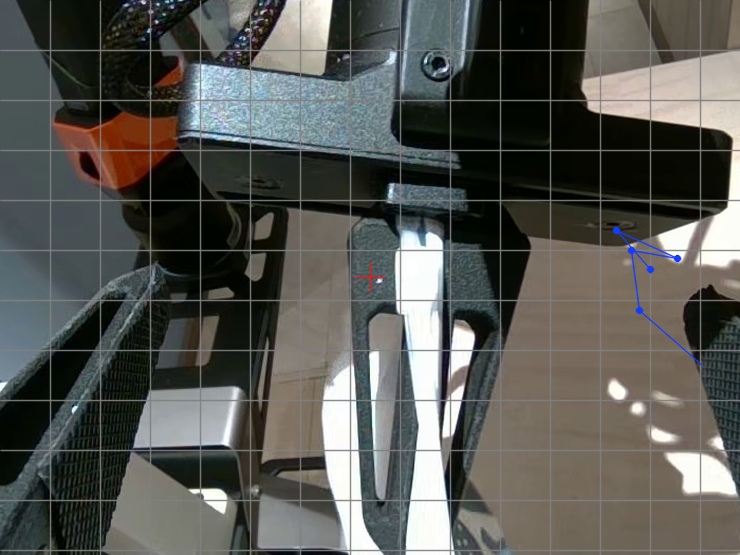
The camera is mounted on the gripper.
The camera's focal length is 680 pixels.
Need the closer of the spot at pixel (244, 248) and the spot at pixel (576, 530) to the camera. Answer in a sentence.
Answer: The spot at pixel (576, 530) is in front.
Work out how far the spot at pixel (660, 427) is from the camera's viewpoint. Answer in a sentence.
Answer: The camera is 0.288 meters from the spot at pixel (660, 427).
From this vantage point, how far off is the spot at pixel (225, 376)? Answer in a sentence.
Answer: I'd say 0.573 meters.
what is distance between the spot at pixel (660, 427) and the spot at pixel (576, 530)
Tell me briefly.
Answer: Straight line: 0.058 meters.
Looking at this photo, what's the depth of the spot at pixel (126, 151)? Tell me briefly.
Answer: Looks like 0.517 meters.
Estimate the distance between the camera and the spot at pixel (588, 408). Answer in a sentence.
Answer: I'd say 0.304 meters.
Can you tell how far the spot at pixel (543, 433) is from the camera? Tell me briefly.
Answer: Roughly 0.302 meters from the viewpoint.
